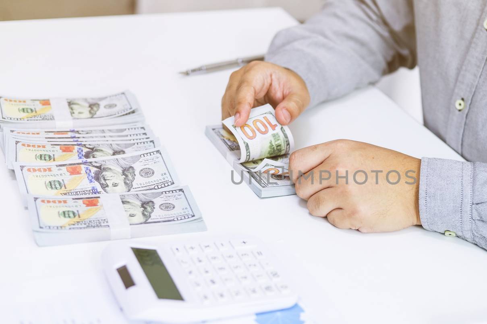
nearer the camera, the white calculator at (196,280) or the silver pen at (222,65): white calculator
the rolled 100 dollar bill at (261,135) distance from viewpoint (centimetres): 100.7
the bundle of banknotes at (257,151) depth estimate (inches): 39.7
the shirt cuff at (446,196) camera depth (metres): 0.938
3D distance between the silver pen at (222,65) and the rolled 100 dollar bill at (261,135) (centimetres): 23.8
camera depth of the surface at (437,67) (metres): 1.222
